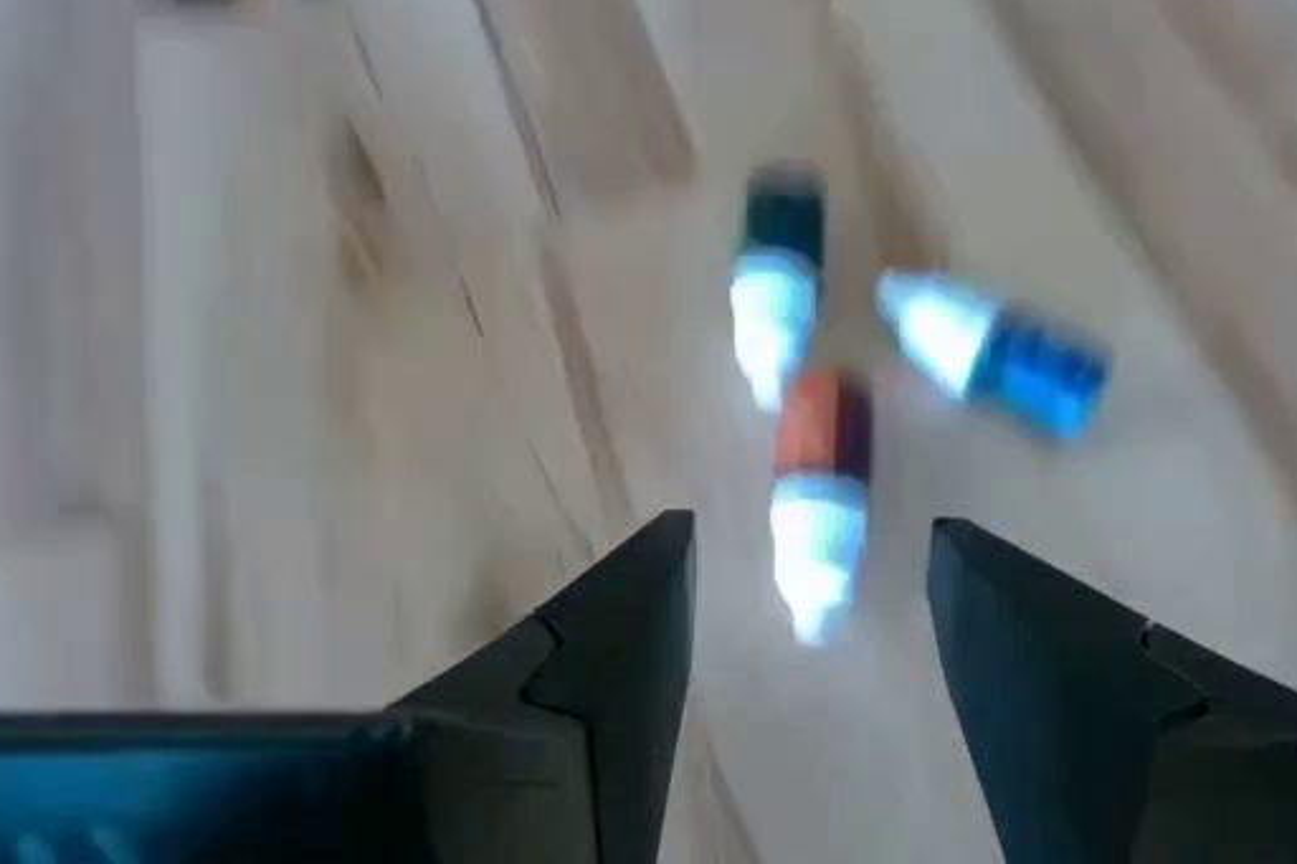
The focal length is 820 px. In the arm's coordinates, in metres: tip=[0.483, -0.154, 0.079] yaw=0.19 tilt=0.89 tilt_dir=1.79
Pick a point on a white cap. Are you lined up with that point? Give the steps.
White cap: at (936, 310)
Going straight down, the gripper lands at: (820, 667)
Offset right in the image ~ 0.028 m
Offset up in the image ~ 0.069 m
Image right, in the arm's axes = (cos(yaw), sin(yaw)) = (cos(0.19), sin(0.19)) = (0.982, 0.189)
Image up, in the arm's axes = (-sin(yaw), cos(yaw)) = (-0.189, 0.982)
Move = offset right * image right + offset up * image up = 0.028 * (0.982, 0.189) + 0.069 * (-0.189, 0.982) = (0.014, 0.073) m
Goal = tip + move = (0.483, -0.154) + (0.014, 0.073) = (0.497, -0.081) m
Length of the move = sqrt(0.014**2 + 0.073**2) = 0.074 m
Lined up (within 0.02 m)? 0.074 >= 0.02, so no
